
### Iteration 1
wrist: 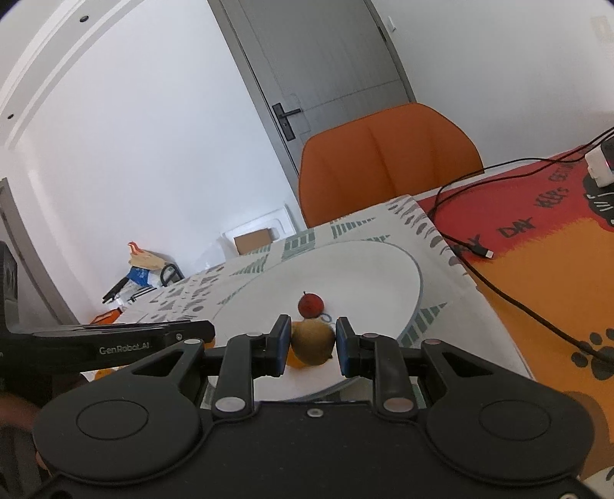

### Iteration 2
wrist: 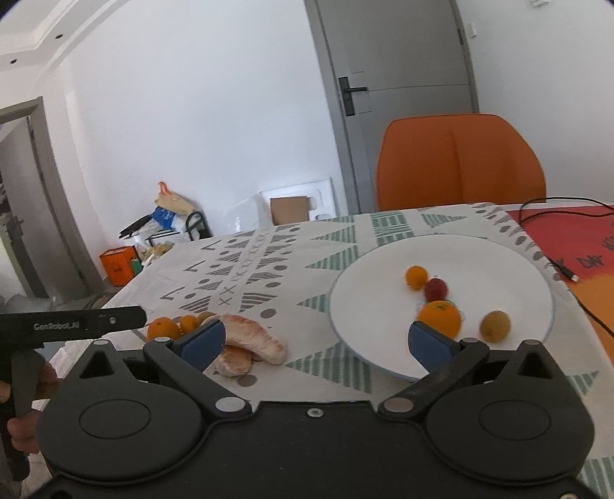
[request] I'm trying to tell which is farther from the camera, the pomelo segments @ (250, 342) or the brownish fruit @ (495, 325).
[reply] Between the pomelo segments @ (250, 342) and the brownish fruit @ (495, 325), the one lying at greater depth is the pomelo segments.
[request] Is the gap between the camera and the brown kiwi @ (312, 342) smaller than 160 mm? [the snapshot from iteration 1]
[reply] Yes.
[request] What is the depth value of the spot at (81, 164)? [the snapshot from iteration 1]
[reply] In camera coordinates, the spot at (81, 164) has a depth of 1576 mm.
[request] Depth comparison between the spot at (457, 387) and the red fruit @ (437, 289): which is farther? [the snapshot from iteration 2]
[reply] Out of the spot at (457, 387) and the red fruit @ (437, 289), the one further from the camera is the red fruit @ (437, 289).
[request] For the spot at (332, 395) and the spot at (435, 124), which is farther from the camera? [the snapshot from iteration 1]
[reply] Measured from the camera, the farther of the spot at (332, 395) and the spot at (435, 124) is the spot at (435, 124).
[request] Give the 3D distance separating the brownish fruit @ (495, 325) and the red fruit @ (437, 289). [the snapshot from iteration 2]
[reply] Straight-line distance, the brownish fruit @ (495, 325) to the red fruit @ (437, 289): 75 mm.
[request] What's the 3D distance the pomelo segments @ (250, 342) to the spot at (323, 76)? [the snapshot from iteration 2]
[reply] The segment joining the pomelo segments @ (250, 342) and the spot at (323, 76) has a length of 1568 mm.
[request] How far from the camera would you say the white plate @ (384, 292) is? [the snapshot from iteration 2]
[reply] Along the camera's viewing axis, the white plate @ (384, 292) is 285 mm out.
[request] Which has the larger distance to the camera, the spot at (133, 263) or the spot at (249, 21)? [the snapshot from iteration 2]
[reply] Between the spot at (133, 263) and the spot at (249, 21), the more distant from the lens is the spot at (133, 263).
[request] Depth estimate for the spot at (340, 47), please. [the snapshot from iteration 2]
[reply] The camera is separated from the spot at (340, 47) by 1296 mm.
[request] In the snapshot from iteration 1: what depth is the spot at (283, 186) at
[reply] The camera sees the spot at (283, 186) at a depth of 1668 mm.
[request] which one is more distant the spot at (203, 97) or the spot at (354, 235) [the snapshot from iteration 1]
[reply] Out of the spot at (203, 97) and the spot at (354, 235), the one further from the camera is the spot at (203, 97).
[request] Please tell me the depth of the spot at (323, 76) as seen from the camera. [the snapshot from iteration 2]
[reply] In camera coordinates, the spot at (323, 76) has a depth of 1388 mm.
